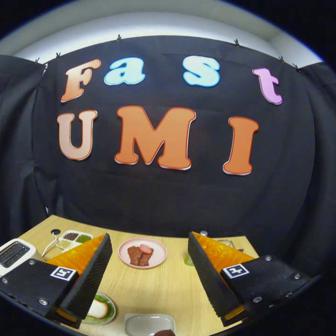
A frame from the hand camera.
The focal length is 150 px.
<question>When you look at this picture and think about how far things are from the camera, which would you say is nearer, pixel (219, 144) or the pink plate at (142, 252)?
Options: pixel (219, 144) | the pink plate at (142, 252)</question>
<answer>the pink plate at (142, 252)</answer>
<question>I want to know how far the white divided tray at (72, 238) is from the camera.
Options: 5.090 metres | 2.379 metres | 0.520 metres | 1.112 metres</question>
<answer>0.520 metres</answer>
<question>Do you think pixel (236, 215) or pixel (80, 250) is closer to the camera?
Options: pixel (80, 250) | pixel (236, 215)</question>
<answer>pixel (80, 250)</answer>
<question>please estimate depth for pixel (23, 209)
Options: 0.309 metres | 0.066 metres | 0.672 metres | 0.142 metres</question>
<answer>0.672 metres</answer>
